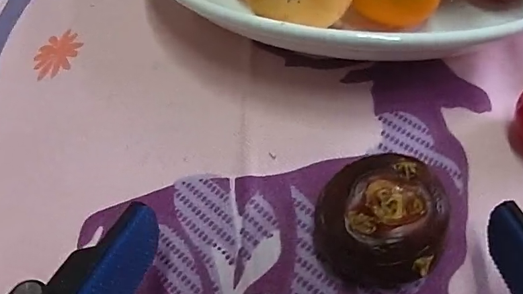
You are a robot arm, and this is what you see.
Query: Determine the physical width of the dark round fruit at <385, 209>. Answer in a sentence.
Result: From the image, the width of the dark round fruit at <385, 209> is estimated at 3.8 cm.
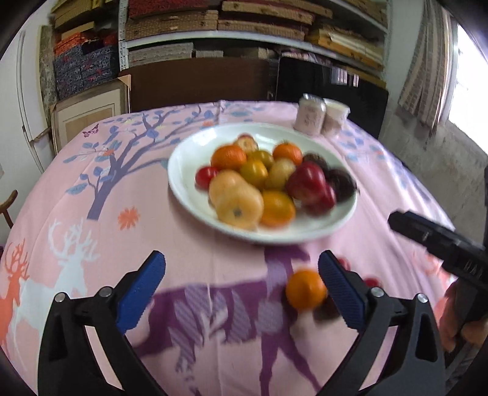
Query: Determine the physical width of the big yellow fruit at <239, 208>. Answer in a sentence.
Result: From the image, the width of the big yellow fruit at <239, 208> is estimated at 4.1 cm.
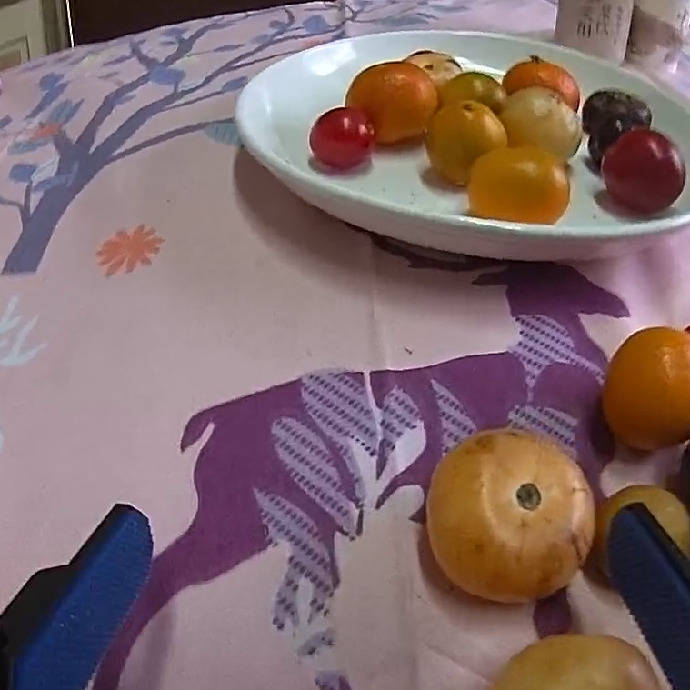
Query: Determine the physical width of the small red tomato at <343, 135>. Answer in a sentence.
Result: From the image, the width of the small red tomato at <343, 135> is estimated at 3.0 cm.
